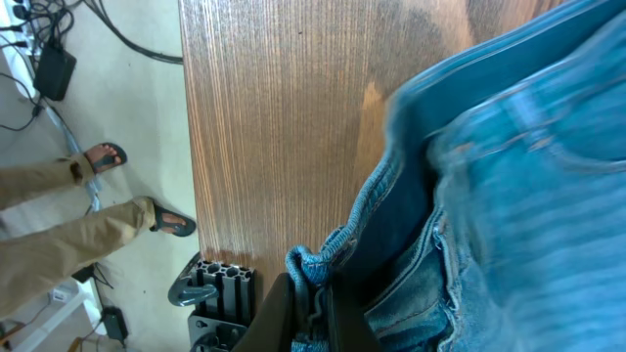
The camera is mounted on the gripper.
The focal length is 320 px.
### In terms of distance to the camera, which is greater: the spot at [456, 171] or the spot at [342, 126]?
the spot at [342, 126]

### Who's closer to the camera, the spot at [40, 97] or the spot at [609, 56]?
the spot at [609, 56]

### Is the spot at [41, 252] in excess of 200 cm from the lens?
no

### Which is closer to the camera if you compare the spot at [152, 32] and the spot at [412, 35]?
the spot at [412, 35]

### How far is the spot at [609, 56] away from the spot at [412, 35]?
11.5 cm

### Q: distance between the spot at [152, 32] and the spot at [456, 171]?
121.4 cm

